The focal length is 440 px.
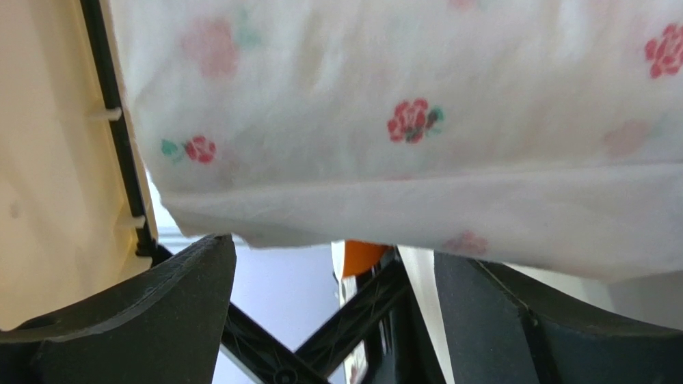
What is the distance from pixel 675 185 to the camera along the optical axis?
8.9 cm

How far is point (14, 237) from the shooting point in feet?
0.569

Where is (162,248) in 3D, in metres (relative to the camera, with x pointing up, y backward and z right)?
(-0.042, -0.329, -0.135)

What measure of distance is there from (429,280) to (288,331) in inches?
24.16

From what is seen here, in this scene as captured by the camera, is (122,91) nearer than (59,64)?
No

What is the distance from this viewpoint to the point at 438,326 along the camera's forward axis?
0.847ft

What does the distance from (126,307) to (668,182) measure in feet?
0.363

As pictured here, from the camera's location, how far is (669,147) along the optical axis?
89 millimetres

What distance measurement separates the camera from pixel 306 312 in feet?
2.775

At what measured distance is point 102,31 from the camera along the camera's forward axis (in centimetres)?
24.4

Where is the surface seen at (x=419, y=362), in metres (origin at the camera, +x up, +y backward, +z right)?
(-0.128, -0.332, 0.059)

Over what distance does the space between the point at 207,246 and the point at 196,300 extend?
0.066 ft

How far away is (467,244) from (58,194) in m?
0.203

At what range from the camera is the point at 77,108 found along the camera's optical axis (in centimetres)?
23.4

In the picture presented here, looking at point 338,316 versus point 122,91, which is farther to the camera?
point 338,316

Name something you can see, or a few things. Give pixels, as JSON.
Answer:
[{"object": "rose-printed white roll", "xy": [415, 102]}]

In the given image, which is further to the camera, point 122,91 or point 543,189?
point 122,91

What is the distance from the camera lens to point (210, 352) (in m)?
0.123
